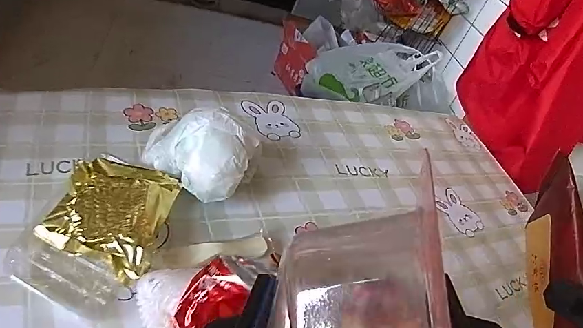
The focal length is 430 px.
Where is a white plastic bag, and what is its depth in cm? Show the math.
Position in the image: (206, 149)
Edge pixels: (181, 181), (227, 112)
Size in pixels = √((227 - 181)² + (181 - 112)²) = 83 px
Physical size ≈ 8.6 cm
Depth = focal length · physical size / size in pixels = 430 · 8.6 / 83 = 44.6 cm
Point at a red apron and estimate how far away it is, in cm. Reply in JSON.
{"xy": [580, 32], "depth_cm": 78.6}
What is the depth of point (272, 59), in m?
1.810
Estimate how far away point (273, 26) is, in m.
2.064
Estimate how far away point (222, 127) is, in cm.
42.1
